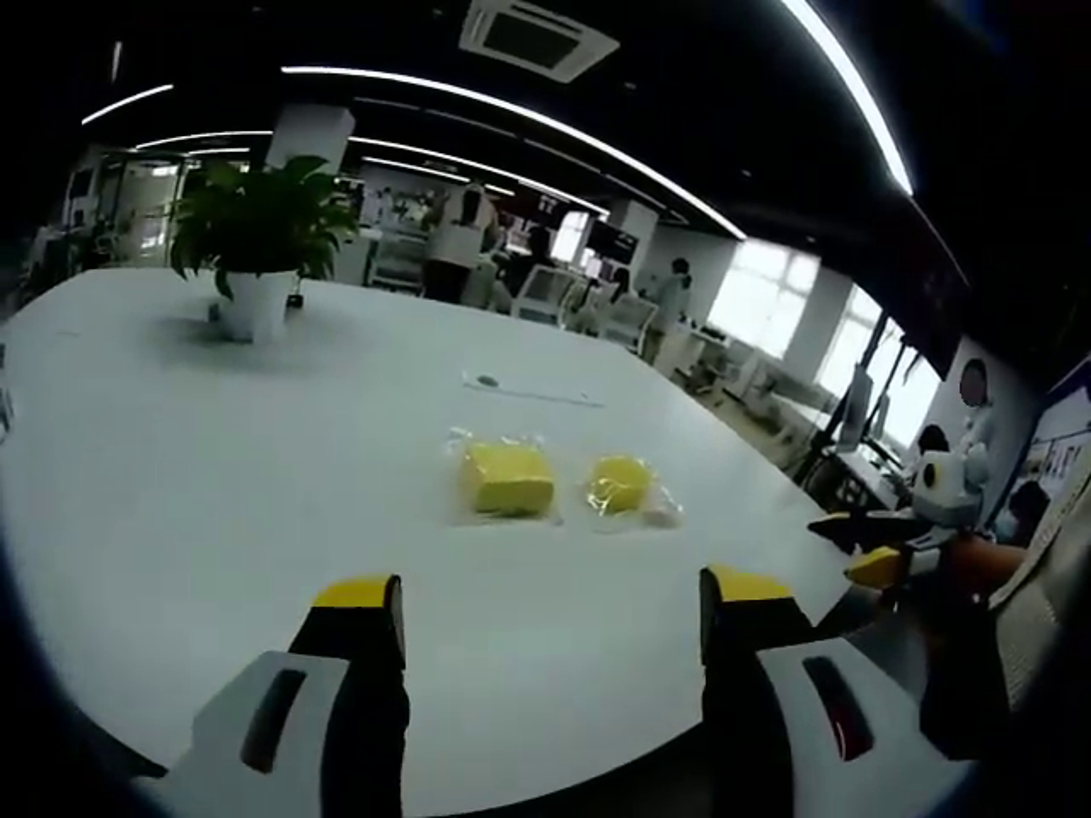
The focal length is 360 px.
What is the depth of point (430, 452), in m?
0.418
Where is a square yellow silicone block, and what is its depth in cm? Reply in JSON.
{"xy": [505, 478], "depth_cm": 35.8}
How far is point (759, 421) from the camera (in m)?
4.283
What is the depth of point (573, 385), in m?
0.801
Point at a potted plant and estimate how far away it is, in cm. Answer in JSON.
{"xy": [278, 242], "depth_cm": 39.9}
